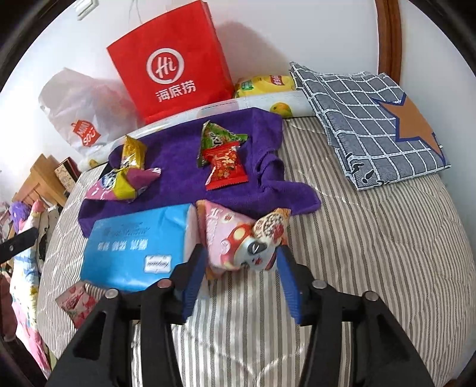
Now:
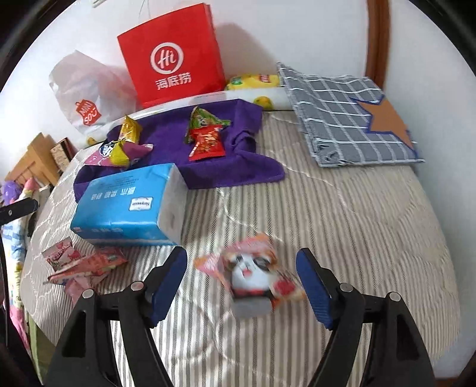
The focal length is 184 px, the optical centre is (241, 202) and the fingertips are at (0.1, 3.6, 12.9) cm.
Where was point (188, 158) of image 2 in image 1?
[204, 186]
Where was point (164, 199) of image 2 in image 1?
[186, 256]
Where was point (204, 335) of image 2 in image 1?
out of view
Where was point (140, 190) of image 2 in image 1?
[154, 243]
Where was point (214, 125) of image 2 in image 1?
[229, 142]
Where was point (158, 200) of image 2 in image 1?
[178, 259]
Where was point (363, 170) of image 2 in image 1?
[398, 187]
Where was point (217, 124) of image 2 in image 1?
[232, 141]
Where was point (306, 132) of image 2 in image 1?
[337, 147]
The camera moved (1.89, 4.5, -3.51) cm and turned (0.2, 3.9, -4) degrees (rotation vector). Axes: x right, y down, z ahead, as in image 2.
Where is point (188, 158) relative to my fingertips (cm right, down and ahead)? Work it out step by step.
In image 1: (204, 186)
Lens distortion: too large to triangulate
Estimated depth ≈ 28.3 cm
Right of the camera ≈ -8.7 cm
Down from the camera ≈ -7.2 cm
From the fingertips = (right, down, depth) - fingertips = (-8.7, -7.2, 28.3) - (0.1, 3.6, 12.9) = (-8.8, -10.8, 15.4) cm
Between the fingers? no
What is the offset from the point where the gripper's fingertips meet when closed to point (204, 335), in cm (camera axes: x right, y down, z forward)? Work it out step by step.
In image 1: out of view, so can't triangulate
Estimated depth ≈ 13.9 cm
Right of the camera ≈ -3.6 cm
Down from the camera ≈ 12.7 cm
From the fingertips = (right, down, depth) - fingertips = (-3.6, 12.7, 13.9) - (0.1, 3.6, 12.9) = (-3.7, 9.1, 1.0) cm
Between the fingers? no
